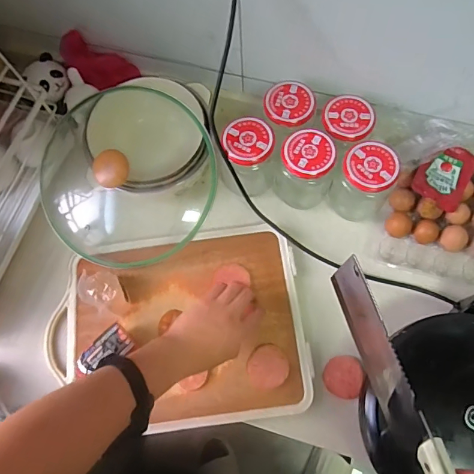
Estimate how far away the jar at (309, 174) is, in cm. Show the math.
Opposite edges: (304, 128), (304, 210)
Actual size ≈ 13.7 cm
Size in the image = 210 − 128 = 82 px
Focal length ≈ 420 px
Distance = focal length × actual size / size in the image = 420 × 13.7 / 82 = 70.2 cm
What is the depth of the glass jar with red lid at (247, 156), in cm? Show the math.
Opposite edges: (249, 116), (249, 196)
Actual size ≈ 13.5 cm
Size in the image = 196 − 116 = 80 px
Distance = focal length × actual size / size in the image = 420 × 13.5 / 80 = 70.9 cm
